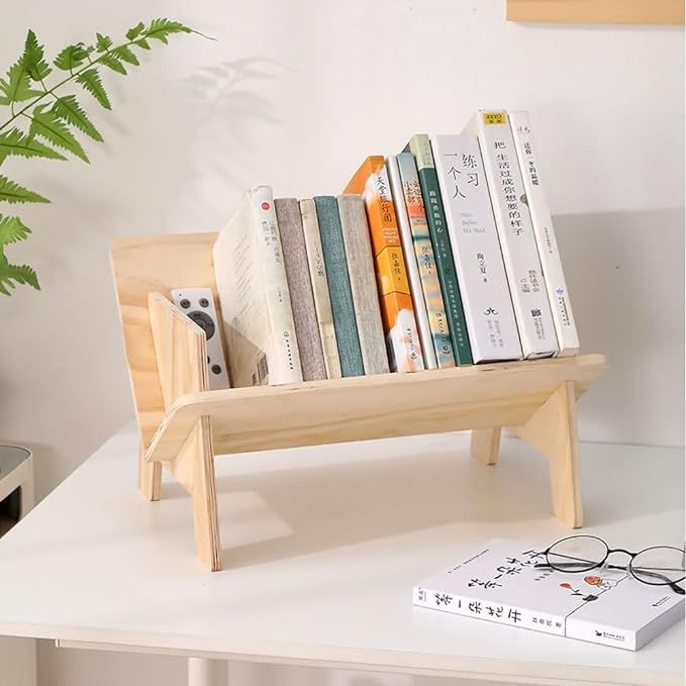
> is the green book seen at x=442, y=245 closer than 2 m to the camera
yes
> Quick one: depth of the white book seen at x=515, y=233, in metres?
Depth: 1.49 m.
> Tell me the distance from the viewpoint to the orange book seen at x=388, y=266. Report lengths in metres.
It's 1.49 m away.
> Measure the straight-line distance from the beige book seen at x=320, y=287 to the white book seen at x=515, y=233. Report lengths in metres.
0.18 m or so.
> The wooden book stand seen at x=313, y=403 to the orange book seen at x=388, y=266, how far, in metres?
0.14 m or so.
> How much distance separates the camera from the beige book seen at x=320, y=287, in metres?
Approximately 1.48 m.
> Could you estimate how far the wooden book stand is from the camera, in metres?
Around 1.45 m.
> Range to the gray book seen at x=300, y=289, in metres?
1.47 m.
